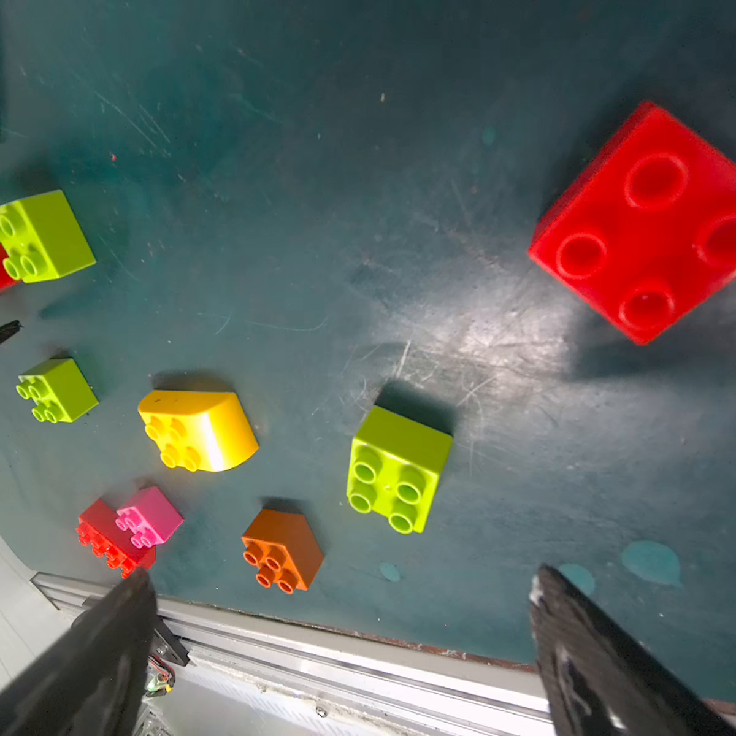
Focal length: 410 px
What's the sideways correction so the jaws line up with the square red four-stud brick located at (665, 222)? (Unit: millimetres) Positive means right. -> 63
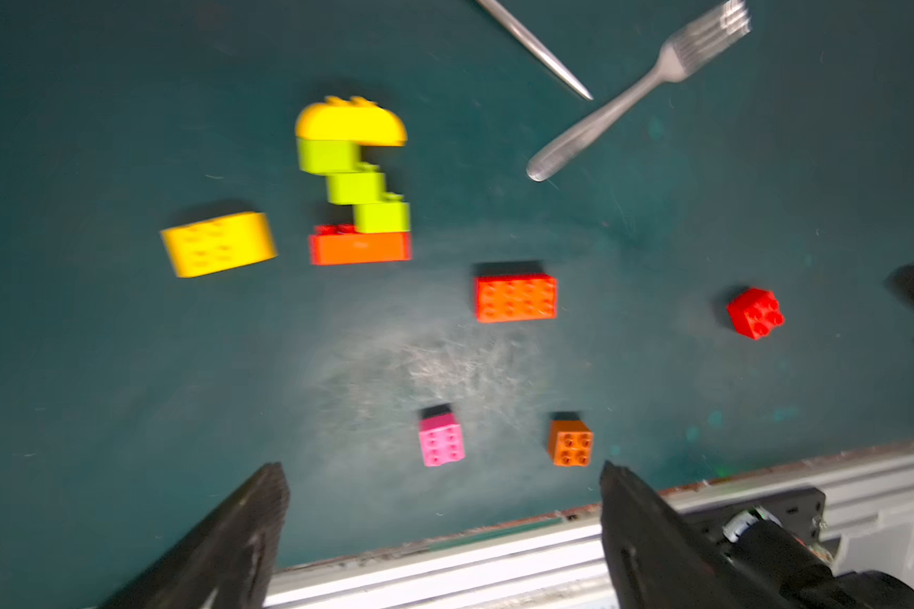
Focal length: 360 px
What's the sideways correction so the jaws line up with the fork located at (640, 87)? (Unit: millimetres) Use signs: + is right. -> 159
